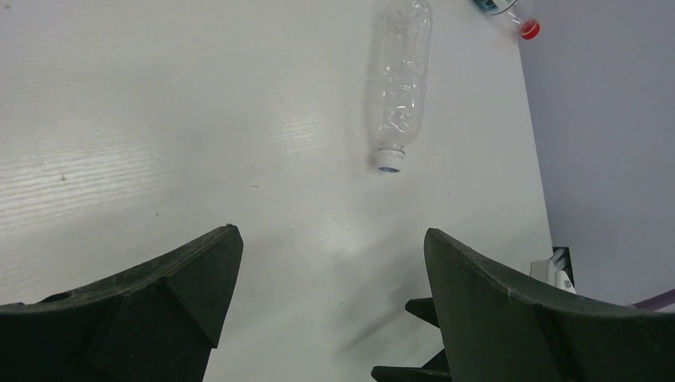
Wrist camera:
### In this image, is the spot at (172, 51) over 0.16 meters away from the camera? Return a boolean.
True

